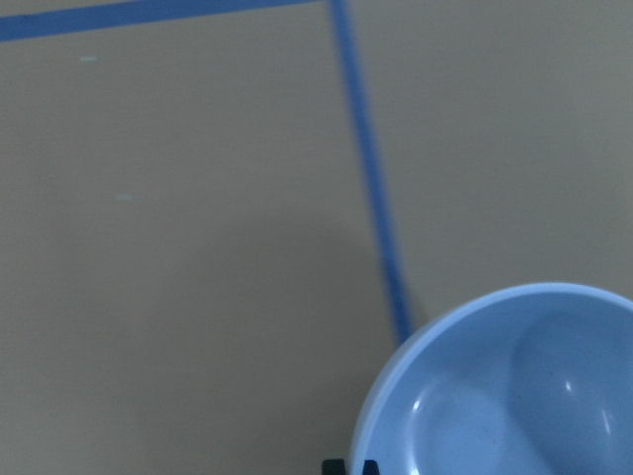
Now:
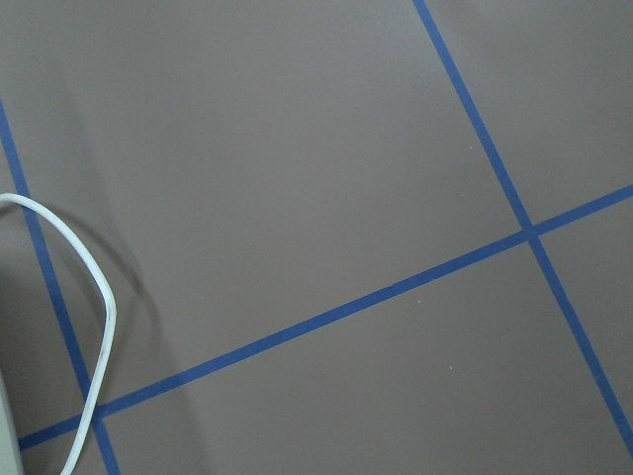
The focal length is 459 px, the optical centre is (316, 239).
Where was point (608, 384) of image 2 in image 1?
[400, 269]
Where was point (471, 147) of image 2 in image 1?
out of view
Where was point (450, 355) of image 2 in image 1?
[128, 176]
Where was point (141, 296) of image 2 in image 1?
out of view
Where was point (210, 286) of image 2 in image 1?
out of view
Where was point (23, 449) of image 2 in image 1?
out of view
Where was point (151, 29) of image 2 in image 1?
out of view
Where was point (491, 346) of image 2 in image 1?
[211, 173]
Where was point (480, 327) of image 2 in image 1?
[198, 134]
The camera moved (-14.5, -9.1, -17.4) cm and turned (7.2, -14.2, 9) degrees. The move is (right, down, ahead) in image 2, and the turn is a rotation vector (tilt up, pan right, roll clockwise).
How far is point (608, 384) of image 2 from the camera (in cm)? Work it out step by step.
In image 1: (400, 269)
Lens distortion: small
Corrected for the turn = (400, 269) rotated by (-7.2, 14.2, -9) degrees = (537, 308)
Parallax in y = 308 - 384 = -76 px
Pixels from centre = 308 - 239 = 69 px
Depth = (focal length * move down - pixels from centre * move ahead) / parallax = (459 * (-9.1) - 69 * (-17.4)) / (-76) = (-4176.9 - (-1200.6)) / (-76) = -2976.3 / (-76) = 39.2 cm
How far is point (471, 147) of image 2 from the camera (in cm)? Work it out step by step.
In image 1: out of view, so can't triangulate
Depth by eye ~ 41.6 cm
